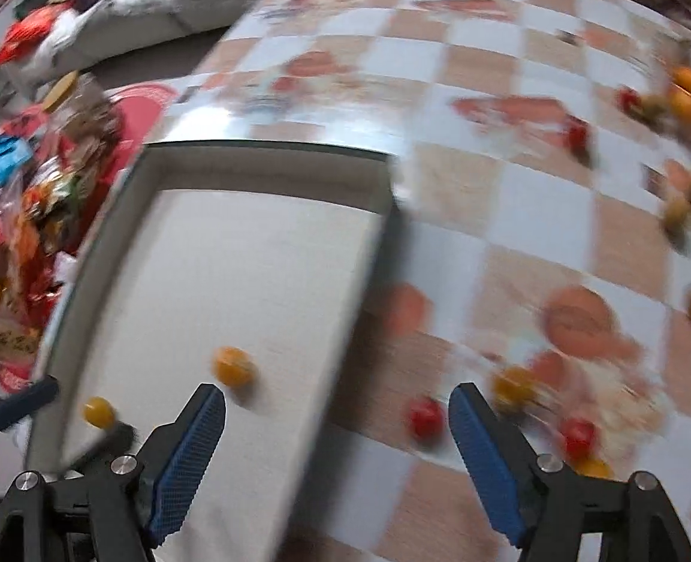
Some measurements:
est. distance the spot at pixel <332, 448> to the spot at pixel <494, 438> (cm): 12
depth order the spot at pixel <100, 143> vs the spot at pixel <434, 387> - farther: spot at pixel <100, 143>
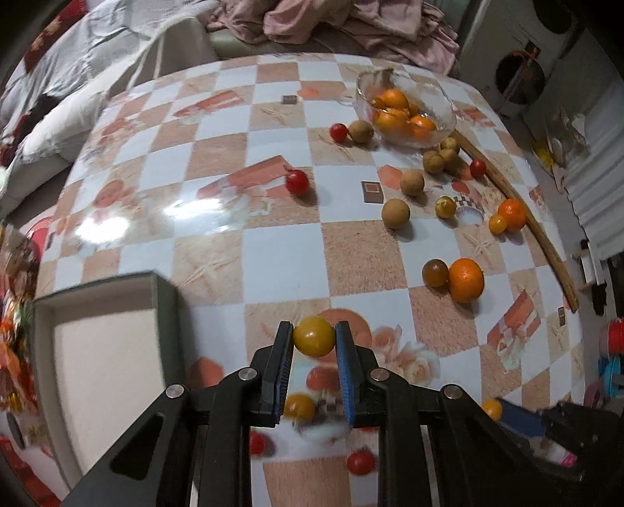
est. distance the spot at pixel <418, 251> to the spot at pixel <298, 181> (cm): 12
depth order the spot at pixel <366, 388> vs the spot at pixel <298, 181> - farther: spot at pixel <298, 181>
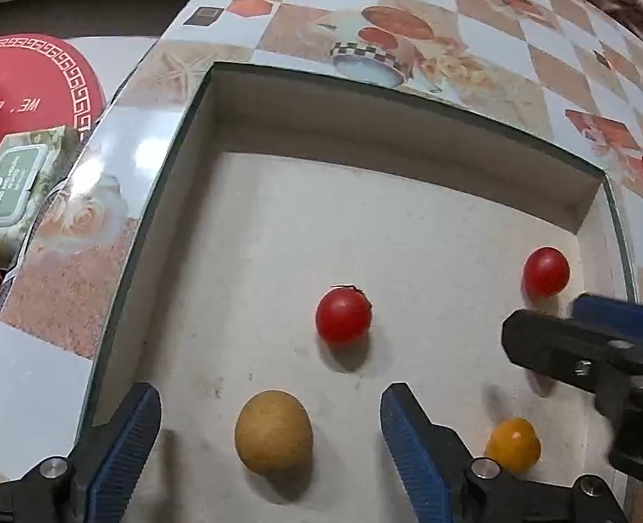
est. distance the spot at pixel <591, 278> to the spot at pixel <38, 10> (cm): 173
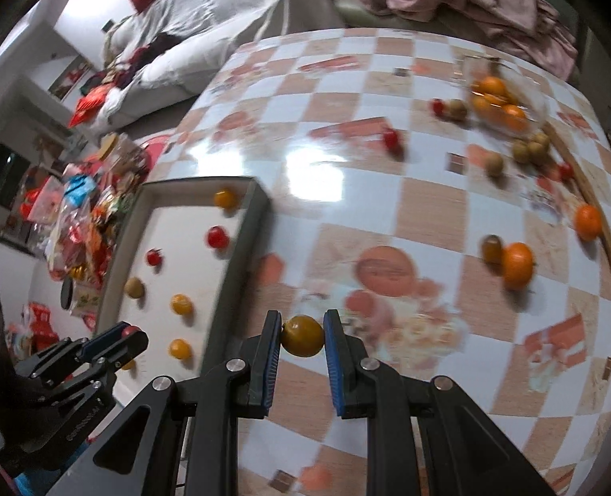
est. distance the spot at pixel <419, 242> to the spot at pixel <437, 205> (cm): 4
